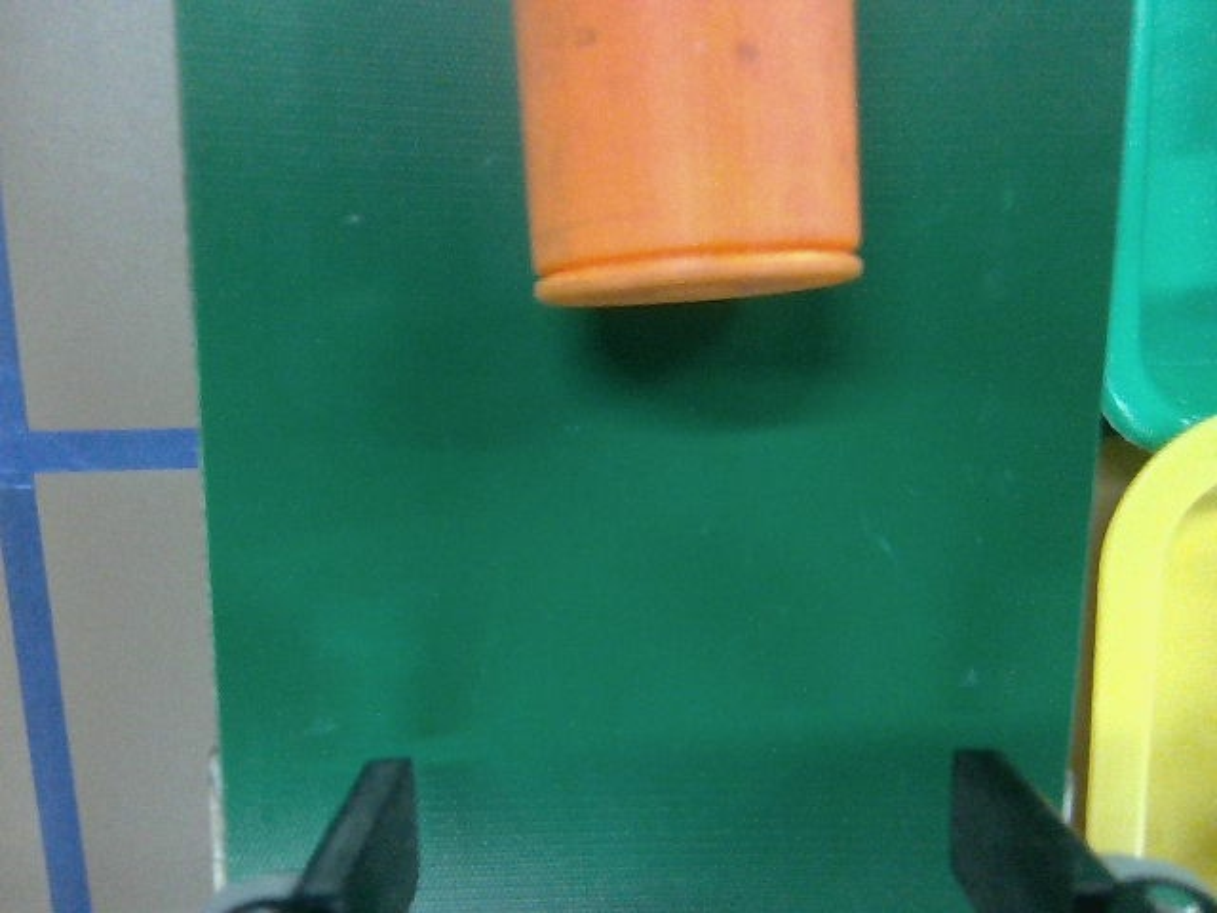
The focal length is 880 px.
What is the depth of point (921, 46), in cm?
13.9
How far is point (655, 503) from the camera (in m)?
0.15
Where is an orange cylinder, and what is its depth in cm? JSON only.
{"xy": [691, 124], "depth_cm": 11.1}
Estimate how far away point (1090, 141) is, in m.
0.14
